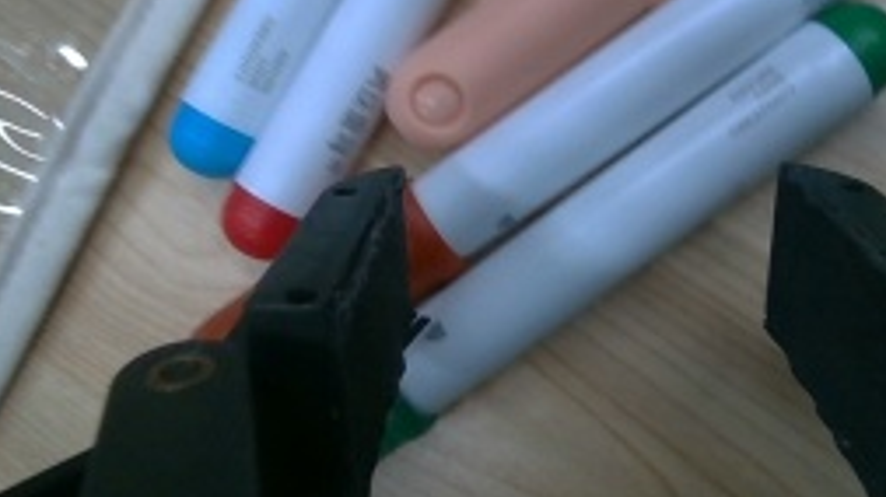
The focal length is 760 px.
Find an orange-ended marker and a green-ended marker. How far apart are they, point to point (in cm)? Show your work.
Orange-ended marker: at (698, 40), depth ≈ 11.1 cm
Green-ended marker: at (663, 183), depth ≈ 11.0 cm
Offset in the image plane ≈ 2.2 cm
Depth offset = 11.1 - 11.0 = 0.1 cm
Straight-line distance = √(offset in the image plane² + depth offset²) = √(2.2² + 0.1²) = 2.2 cm
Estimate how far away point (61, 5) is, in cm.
14.3
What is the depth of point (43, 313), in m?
0.13
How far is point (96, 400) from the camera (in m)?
0.13
